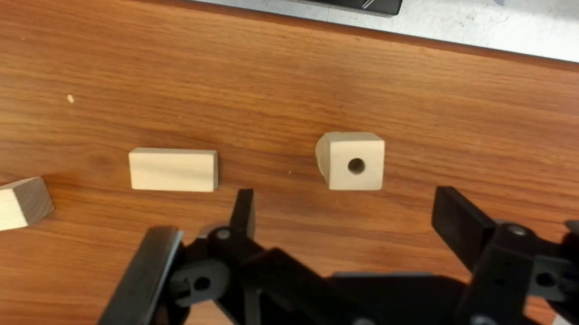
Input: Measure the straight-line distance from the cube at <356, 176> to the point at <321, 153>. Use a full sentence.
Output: In the real scene, the cube at <356, 176> and the point at <321, 153> are separated by 0.031 metres, point to point.
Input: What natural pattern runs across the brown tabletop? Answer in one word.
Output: Woodgrain
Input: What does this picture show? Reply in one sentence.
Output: A black robotic gripper is above a brown wood-grain surface with a few pale wooden blocks on it, one of which has a round hole.
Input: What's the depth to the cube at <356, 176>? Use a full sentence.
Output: In camera coordinates, the cube at <356, 176> has a depth of 0.213 metres.
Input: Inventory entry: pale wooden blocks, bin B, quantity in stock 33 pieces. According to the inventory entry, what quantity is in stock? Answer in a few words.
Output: 33 pieces
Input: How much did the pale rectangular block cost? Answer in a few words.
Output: Can't tell from the photo.
